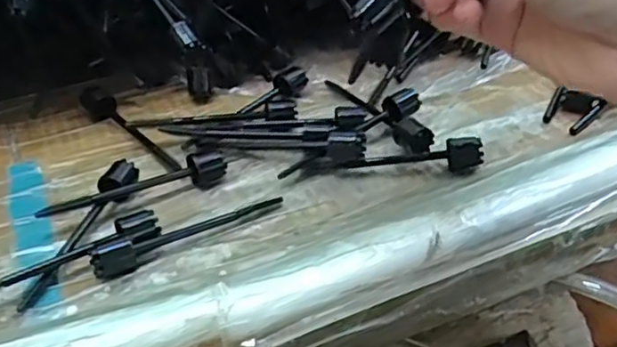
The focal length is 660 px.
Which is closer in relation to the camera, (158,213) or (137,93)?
(158,213)

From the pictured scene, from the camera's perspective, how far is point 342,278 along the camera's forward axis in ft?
0.811

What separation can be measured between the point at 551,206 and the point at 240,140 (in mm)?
151

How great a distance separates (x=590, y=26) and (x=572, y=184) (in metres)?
0.094

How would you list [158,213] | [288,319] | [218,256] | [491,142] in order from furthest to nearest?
1. [491,142]
2. [158,213]
3. [218,256]
4. [288,319]

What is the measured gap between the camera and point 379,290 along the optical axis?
25.3 cm

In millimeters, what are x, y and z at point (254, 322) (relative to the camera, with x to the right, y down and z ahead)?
(-19, 53, 237)

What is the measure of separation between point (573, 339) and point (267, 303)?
206 mm

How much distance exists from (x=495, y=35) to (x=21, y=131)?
0.823ft

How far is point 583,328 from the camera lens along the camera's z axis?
1.197 feet

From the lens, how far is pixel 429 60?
405mm

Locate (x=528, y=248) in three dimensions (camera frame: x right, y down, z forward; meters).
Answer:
(0.091, 0.031, 0.276)

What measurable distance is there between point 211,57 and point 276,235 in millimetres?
137

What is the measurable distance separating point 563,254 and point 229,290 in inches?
5.64

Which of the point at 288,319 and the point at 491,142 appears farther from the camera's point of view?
the point at 491,142

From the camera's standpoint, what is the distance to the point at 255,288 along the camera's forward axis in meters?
0.241

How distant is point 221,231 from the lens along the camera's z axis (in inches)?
11.57

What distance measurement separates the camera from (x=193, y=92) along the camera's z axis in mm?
374

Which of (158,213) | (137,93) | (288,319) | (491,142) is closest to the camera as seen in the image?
(288,319)

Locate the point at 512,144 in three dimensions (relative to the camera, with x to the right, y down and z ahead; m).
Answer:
(0.104, -0.015, 0.338)

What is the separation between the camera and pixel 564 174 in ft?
0.955

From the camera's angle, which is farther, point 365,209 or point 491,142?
point 491,142

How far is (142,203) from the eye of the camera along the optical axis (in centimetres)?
31.3
